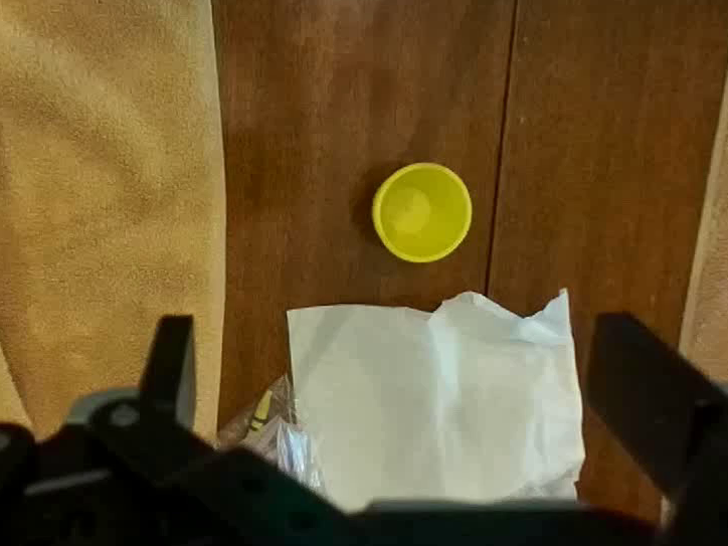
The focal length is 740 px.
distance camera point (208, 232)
approx. 44.7 cm
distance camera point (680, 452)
approx. 13.7 cm
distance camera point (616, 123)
approx. 48.6 cm
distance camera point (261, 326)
approx. 46.4 cm
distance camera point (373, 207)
approx. 45.0 cm
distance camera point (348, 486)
approx. 49.4 cm
